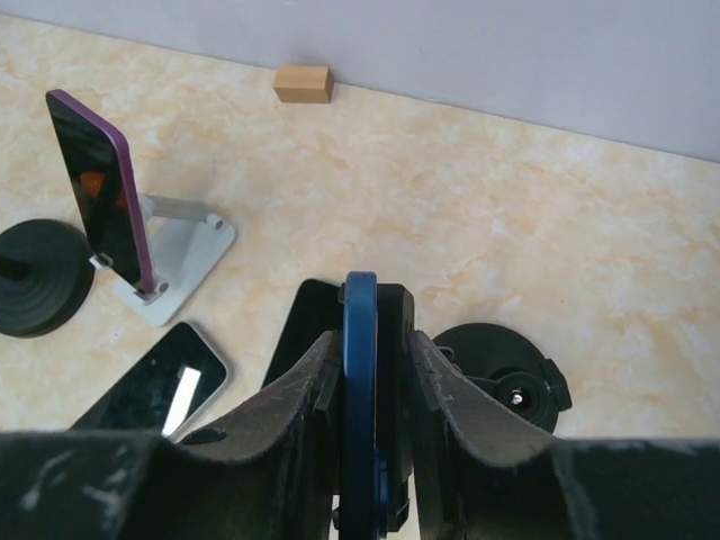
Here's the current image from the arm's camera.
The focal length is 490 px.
the spot at (365,21) camera depth ... 394 mm
depth to the spot at (66,284) ... 447 mm
the spot at (60,245) distance from viewpoint ... 459 mm
relative depth the spot at (187,52) wrt the spot at (342,56) ... 81 mm
measured depth of the spot at (453,291) ... 399 mm
the spot at (228,342) camera distance ... 420 mm
